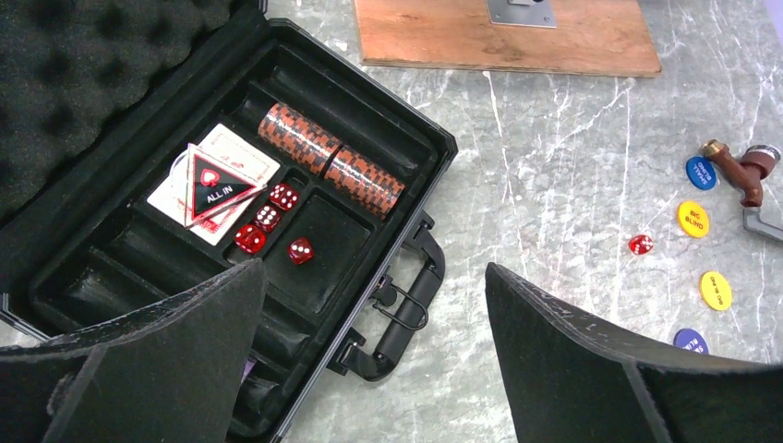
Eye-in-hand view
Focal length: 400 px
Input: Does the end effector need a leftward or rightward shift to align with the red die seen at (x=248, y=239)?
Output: left
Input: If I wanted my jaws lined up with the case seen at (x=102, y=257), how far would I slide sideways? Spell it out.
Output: left: twenty-one centimetres
